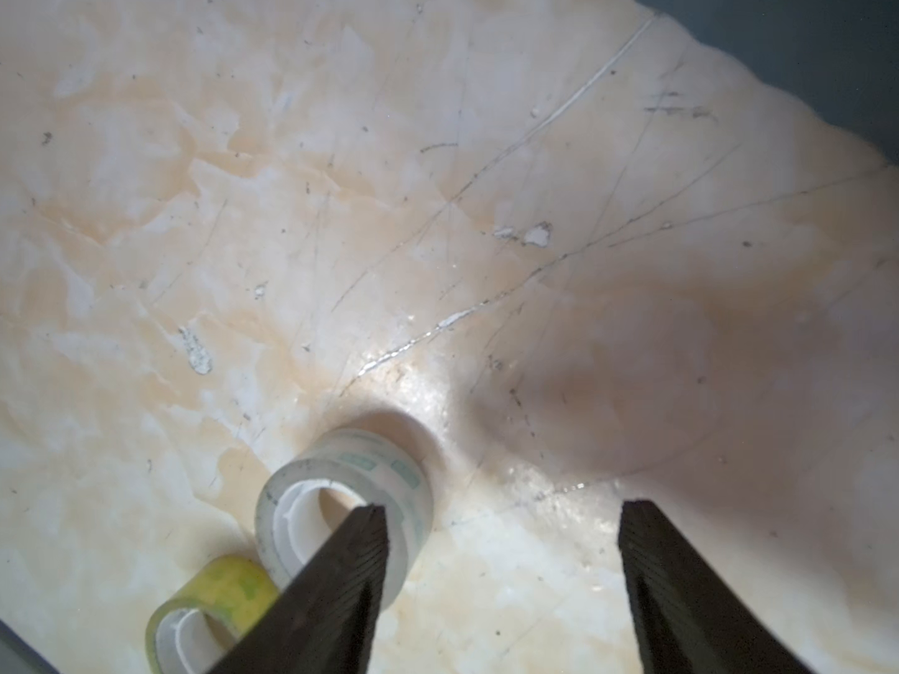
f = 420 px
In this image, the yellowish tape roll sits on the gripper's left.
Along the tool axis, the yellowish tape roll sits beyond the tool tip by 2 centimeters.
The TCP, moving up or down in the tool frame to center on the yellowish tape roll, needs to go 5 centimeters down.
